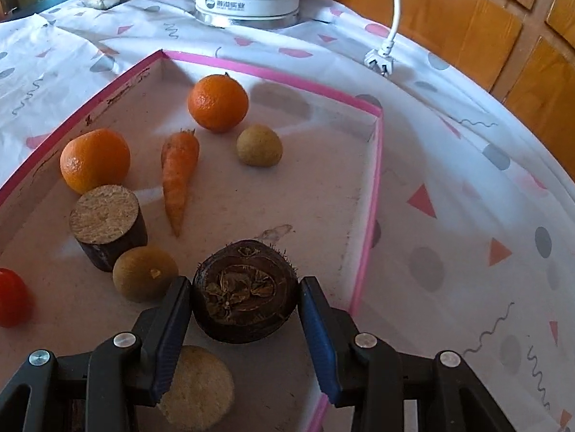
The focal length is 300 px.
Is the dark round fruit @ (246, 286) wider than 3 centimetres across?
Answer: yes
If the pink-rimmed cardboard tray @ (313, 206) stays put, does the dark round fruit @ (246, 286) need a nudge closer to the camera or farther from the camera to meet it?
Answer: farther
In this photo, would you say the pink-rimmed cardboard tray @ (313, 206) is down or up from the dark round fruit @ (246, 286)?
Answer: up
